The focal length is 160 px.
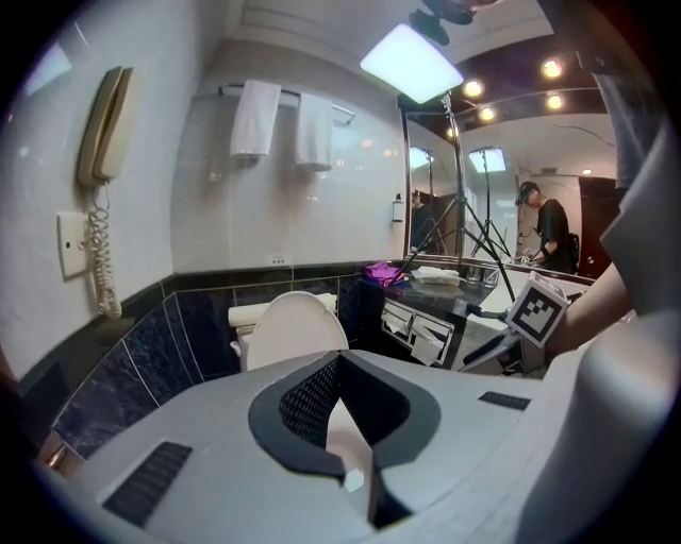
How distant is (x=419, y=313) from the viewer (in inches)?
21.51

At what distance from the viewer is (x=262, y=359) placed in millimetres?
424

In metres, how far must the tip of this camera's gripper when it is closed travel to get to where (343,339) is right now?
0.492

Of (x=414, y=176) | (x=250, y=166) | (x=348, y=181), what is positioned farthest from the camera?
(x=414, y=176)

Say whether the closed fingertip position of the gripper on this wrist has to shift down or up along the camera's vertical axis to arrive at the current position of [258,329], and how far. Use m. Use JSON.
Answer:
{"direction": "down", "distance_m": 0.124}

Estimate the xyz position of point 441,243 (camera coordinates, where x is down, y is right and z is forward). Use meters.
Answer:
(-0.176, 0.697, 0.974)

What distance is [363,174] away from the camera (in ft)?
2.456

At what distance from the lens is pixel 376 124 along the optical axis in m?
0.733

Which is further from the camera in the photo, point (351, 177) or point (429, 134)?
point (429, 134)

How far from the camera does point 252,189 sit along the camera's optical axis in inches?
20.73

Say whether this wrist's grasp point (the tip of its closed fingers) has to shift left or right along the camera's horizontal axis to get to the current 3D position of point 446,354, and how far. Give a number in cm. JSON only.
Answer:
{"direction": "right", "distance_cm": 36.4}

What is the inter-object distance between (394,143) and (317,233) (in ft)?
2.535

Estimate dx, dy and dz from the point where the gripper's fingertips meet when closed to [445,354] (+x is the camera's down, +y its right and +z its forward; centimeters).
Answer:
(24.0, 36.2, 34.7)

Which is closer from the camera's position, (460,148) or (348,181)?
(348,181)

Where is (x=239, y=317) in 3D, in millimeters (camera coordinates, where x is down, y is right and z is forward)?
(170, -350, 510)

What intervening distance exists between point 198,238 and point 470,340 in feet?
3.161

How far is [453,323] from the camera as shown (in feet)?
1.421

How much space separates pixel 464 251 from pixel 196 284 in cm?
138.5

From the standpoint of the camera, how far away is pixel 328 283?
75.6 cm

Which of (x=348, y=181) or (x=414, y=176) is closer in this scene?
(x=348, y=181)

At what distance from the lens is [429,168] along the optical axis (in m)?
1.039

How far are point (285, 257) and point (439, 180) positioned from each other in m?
1.348

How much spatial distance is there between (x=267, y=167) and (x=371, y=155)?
554 millimetres

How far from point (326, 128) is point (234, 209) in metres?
0.483

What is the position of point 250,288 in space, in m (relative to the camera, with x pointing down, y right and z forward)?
(0.074, -0.344, 0.586)

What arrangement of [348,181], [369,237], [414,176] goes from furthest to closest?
[414,176] → [369,237] → [348,181]

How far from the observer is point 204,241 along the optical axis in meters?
0.477
